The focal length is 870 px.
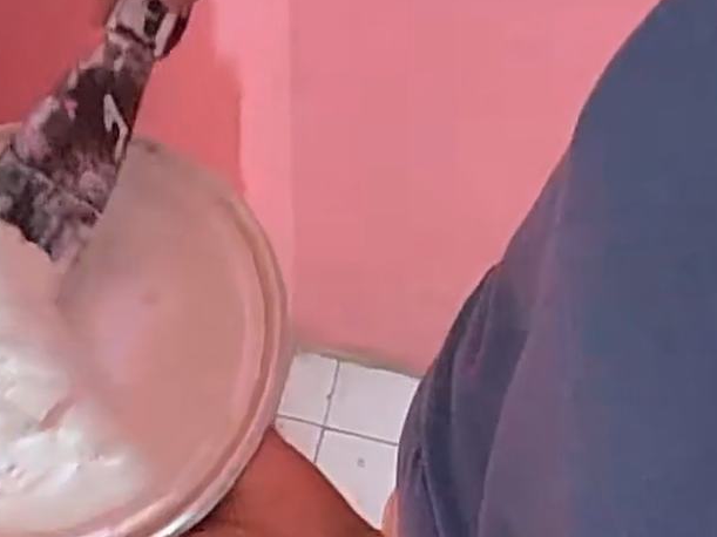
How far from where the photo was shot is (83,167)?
302 mm

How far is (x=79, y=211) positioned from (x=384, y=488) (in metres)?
1.808

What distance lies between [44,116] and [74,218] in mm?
38

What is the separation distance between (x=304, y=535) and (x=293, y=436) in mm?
1917

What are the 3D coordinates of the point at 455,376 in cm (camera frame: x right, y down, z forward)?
(4.1, 4.9, 40.0)

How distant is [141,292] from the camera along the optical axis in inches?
12.50

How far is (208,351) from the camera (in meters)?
0.311

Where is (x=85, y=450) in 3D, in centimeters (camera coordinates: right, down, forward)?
(-9.7, 6.4, 29.3)

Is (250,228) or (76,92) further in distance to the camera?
(250,228)

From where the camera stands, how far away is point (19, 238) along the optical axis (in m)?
0.301

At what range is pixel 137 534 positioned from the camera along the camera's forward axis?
0.281m

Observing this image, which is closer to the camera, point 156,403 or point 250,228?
point 156,403

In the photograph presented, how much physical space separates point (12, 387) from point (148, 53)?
0.427 feet

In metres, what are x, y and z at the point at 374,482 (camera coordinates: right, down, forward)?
(0.024, 0.492, 2.025)

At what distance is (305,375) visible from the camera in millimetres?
2208

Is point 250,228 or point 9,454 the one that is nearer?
point 9,454

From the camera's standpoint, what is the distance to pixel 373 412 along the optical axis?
7.148 feet

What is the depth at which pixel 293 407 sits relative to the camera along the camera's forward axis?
2173 millimetres

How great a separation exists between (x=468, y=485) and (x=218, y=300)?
129mm

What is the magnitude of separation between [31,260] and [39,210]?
0.019 m

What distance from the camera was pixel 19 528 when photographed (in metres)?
0.281
